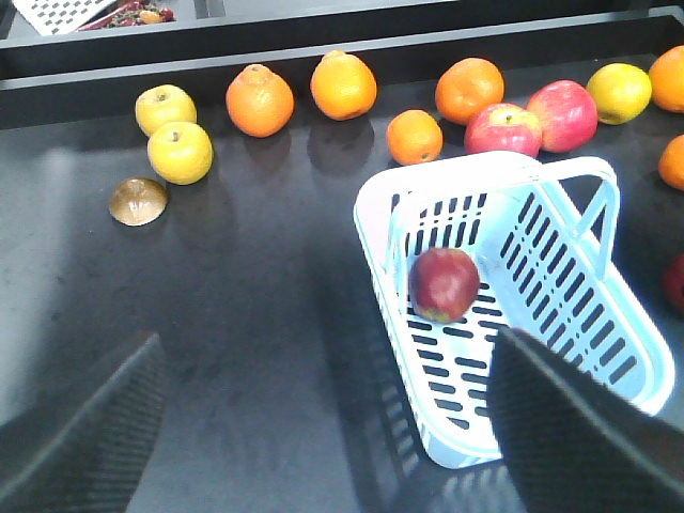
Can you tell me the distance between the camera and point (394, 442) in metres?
0.505

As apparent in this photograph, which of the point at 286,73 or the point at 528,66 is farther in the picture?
the point at 528,66

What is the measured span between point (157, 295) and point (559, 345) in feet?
1.407

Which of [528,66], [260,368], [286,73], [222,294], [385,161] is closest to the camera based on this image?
[260,368]

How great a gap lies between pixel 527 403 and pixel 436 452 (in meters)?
0.409

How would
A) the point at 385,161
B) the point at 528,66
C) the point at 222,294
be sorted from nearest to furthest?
the point at 222,294 < the point at 385,161 < the point at 528,66

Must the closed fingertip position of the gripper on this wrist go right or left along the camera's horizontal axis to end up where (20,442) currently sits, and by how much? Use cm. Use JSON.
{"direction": "left", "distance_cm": 4.2}

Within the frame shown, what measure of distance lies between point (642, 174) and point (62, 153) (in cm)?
79.5

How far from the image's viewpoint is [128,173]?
72.9 centimetres

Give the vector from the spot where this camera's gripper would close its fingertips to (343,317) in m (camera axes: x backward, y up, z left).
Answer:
(-0.466, -0.063, -0.015)

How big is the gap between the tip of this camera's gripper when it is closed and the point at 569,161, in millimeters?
335

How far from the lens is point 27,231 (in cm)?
66.8

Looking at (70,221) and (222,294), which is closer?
(222,294)

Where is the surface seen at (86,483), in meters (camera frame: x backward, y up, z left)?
(-0.071, -0.033, 0.033)

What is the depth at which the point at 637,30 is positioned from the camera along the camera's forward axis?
2.743ft

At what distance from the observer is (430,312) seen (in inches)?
21.68

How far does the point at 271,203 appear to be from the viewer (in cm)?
69.2

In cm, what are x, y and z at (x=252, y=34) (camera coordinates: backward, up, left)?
(-84.5, 31.7, 12.3)

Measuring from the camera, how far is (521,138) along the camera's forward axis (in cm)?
65.0

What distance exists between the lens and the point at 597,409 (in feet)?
0.271

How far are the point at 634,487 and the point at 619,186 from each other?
72.5cm

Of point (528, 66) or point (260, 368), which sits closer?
point (260, 368)

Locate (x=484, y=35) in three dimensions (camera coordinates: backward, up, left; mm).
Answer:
(-798, 297, -232)

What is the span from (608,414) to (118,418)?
7.5 centimetres

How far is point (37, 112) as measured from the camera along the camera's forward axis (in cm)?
77.6

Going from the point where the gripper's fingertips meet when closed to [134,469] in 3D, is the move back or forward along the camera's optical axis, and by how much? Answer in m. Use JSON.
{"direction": "back", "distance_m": 0.030}

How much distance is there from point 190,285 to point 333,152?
278 millimetres
